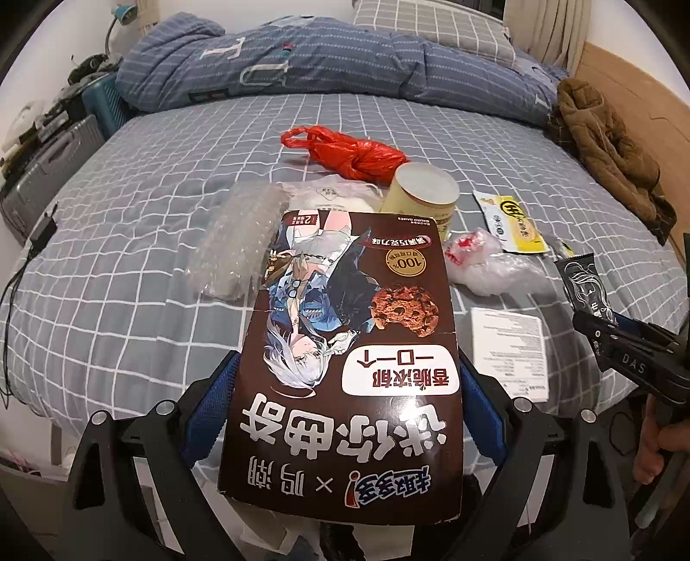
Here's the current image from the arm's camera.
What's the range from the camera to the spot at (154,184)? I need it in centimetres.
33.6 cm
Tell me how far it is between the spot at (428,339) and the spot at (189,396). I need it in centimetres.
9.2 cm
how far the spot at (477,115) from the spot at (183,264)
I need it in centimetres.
89.7 cm
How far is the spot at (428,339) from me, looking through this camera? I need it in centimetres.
9.9 cm
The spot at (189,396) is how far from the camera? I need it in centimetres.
7.5 cm
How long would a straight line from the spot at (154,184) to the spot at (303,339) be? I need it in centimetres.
42.1 cm
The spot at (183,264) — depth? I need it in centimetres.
23.8 cm
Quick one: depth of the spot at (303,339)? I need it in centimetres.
10.2 cm
